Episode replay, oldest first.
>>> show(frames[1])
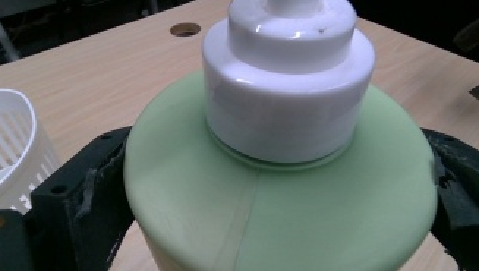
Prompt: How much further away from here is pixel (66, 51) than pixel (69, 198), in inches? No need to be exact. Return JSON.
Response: {"answer_in": 16}

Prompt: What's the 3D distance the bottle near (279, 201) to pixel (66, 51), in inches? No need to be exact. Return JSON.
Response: {"answer_in": 20}

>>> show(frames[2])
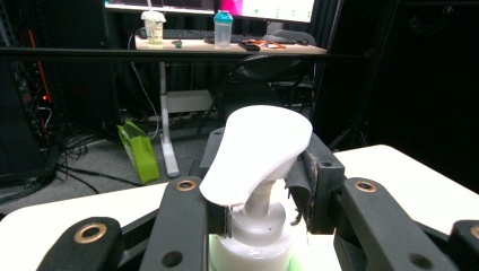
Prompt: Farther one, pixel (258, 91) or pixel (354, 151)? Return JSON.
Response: {"answer": "pixel (258, 91)"}

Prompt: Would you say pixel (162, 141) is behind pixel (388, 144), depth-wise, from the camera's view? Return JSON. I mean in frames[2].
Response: {"answer": true}

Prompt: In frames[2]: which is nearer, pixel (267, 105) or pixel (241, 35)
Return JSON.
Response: {"answer": "pixel (267, 105)"}

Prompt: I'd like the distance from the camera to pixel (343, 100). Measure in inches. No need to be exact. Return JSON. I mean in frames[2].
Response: {"answer_in": 57}

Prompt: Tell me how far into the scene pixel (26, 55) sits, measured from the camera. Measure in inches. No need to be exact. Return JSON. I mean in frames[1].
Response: {"answer_in": 62}

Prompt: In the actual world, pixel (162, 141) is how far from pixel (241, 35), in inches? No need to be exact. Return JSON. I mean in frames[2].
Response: {"answer_in": 35}

